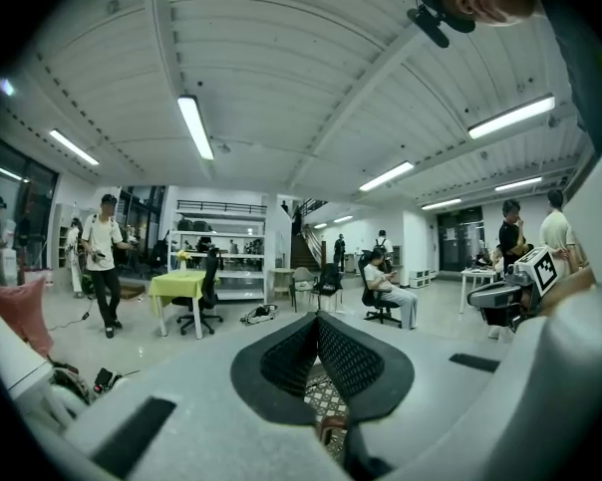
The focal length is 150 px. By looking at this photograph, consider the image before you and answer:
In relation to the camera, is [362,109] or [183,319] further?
[183,319]

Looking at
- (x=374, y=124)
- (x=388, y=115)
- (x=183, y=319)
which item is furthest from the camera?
(x=183, y=319)

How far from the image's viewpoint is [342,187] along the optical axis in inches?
152.48

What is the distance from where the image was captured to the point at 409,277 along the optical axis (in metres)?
3.897

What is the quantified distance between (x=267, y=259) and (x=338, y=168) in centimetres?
250.1

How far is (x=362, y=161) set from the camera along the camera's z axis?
8.466 feet

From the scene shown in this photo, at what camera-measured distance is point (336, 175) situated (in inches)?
126.84

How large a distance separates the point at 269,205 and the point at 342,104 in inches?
103.37

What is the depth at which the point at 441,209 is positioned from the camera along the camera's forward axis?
4356mm

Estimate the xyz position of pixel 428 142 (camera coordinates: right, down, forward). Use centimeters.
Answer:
(202.8, -159.4, 169.2)

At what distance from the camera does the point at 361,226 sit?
5323 mm

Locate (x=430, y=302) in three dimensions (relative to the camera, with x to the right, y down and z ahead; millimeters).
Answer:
(2764, 1364, 2478)

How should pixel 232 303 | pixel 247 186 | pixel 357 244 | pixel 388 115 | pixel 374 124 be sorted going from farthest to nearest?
pixel 357 244, pixel 247 186, pixel 232 303, pixel 374 124, pixel 388 115

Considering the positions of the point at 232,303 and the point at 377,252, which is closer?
the point at 377,252

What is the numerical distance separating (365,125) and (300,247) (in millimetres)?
4845

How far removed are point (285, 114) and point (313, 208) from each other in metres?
4.283

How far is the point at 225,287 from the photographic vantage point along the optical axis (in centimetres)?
333.4

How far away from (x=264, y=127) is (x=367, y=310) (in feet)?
11.282

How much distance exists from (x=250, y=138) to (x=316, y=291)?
8.803 feet

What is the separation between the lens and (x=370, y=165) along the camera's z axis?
269.4cm

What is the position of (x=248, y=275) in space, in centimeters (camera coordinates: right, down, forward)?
(-102.7, 68.2, 285.4)

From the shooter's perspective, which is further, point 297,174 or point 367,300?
point 297,174

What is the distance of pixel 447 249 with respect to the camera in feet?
14.520
